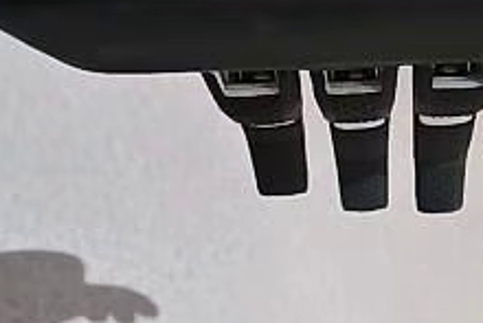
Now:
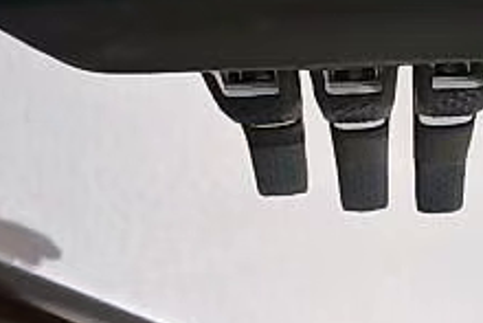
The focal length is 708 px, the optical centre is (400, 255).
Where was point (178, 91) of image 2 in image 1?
[356, 285]
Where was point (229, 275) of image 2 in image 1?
out of view
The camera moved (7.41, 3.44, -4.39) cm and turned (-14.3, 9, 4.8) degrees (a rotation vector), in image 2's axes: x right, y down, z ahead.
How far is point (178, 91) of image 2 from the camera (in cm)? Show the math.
Match in image 1: (356, 285)
Lens distortion: small
Corrected for the turn = (356, 285) rotated by (14.3, -9, -4.8) degrees = (235, 113)
Disparity in x = 235 - 178 = 57 px
Pixels from centre = 235 - 400 = -165 px
Depth = (focal length · move right - pixels from centre · move ahead) / disparity = (708 · 7.41 - (-165) · (-4.39)) / 57 = (5246.28 - 724.35) / 57 = 4521.93 / 57 = 79.3 cm
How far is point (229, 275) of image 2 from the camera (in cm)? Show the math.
Match in image 1: out of view, so can't triangulate
Estimated depth ≈ 83.8 cm
